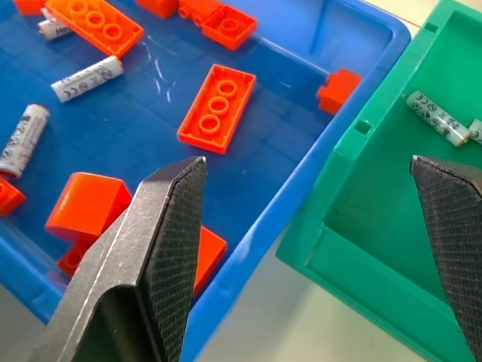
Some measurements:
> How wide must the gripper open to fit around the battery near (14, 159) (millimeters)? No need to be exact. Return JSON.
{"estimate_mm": 14}
